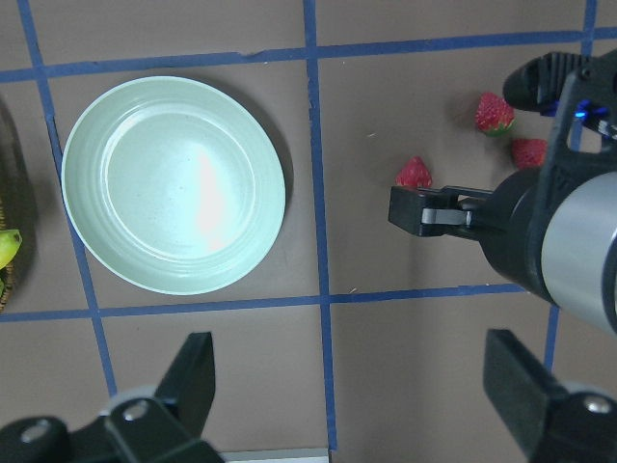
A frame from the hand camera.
Operator: What's the depth to the plate at column 174, row 184?
Robot: around 42.0 centimetres
Operator: How wide does the plate at column 174, row 184 measure?
Robot: around 19.9 centimetres
